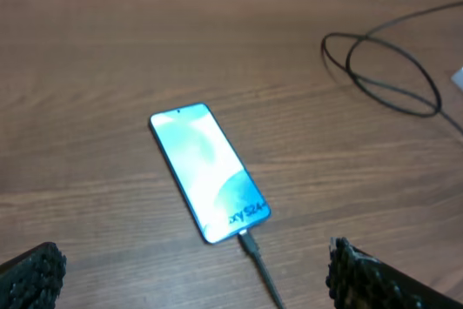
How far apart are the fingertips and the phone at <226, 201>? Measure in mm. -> 189 mm.
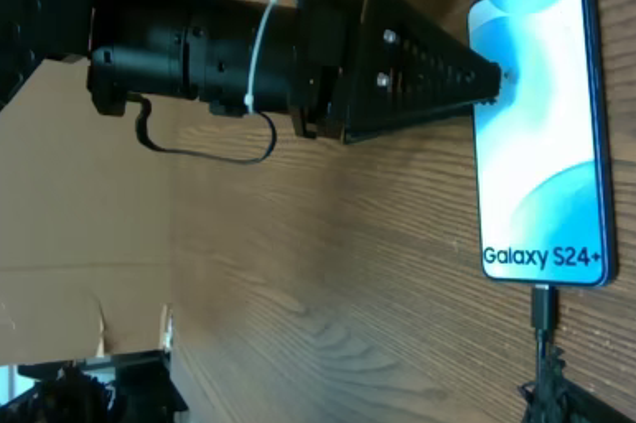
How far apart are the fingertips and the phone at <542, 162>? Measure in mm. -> 210 mm.
